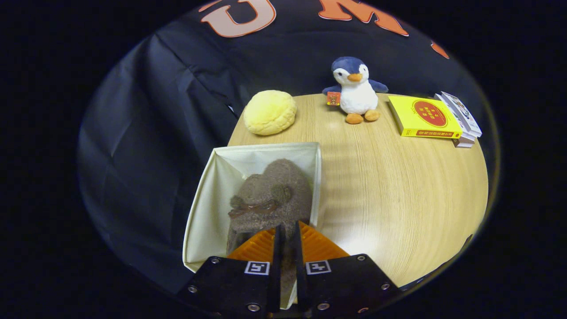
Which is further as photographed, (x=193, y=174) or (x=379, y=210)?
(x=193, y=174)

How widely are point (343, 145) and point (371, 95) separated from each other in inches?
7.34

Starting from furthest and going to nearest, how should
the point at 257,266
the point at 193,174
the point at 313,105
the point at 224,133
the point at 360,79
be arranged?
the point at 224,133 → the point at 193,174 → the point at 313,105 → the point at 360,79 → the point at 257,266

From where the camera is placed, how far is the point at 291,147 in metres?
0.20

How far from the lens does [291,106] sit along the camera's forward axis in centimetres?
37.1

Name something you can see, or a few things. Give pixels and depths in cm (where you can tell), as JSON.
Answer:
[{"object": "round wooden table", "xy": [399, 190], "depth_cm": 26.0}, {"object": "yellow book", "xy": [423, 117]}, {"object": "blue-and-white penguin plush", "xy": [355, 91], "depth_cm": 30.4}, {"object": "open cream fabric storage box", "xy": [208, 204], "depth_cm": 22.7}, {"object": "fuzzy brown slipper", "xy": [272, 195]}, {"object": "yellow bun-shaped plush", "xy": [270, 112], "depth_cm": 35.2}]

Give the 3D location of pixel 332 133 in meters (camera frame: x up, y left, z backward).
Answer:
(0.104, -0.124, -0.388)

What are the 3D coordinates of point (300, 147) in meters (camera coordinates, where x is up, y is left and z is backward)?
(0.029, -0.018, -0.199)

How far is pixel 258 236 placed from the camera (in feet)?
0.36

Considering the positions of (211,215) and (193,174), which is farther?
(193,174)

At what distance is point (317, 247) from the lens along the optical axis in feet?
0.30

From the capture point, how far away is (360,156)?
0.33m

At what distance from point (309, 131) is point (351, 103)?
155 millimetres

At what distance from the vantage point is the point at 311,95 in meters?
0.49

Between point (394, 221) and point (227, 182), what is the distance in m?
0.37

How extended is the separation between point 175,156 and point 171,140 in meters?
0.10

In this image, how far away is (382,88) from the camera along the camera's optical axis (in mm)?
277

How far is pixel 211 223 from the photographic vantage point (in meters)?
0.22
